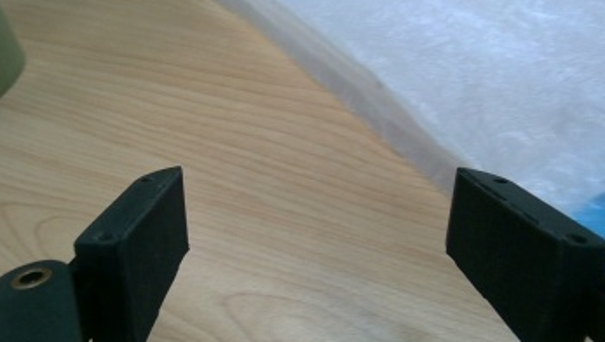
Of the surface at (11, 236) and the surface at (98, 70), the shallower in depth is the surface at (11, 236).
Comparing how far the surface at (560, 309) and the bag at (482, 56) are from the camera, the nearer is the surface at (560, 309).
Between the surface at (203, 119) and the surface at (77, 25), the nearer to the camera turns out to be the surface at (203, 119).
